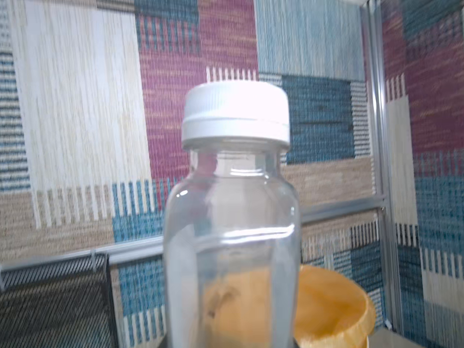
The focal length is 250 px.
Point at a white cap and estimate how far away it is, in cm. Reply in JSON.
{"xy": [229, 108], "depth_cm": 7.2}
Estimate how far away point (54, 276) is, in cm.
41.6
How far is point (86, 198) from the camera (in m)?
0.46
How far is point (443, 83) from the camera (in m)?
0.62
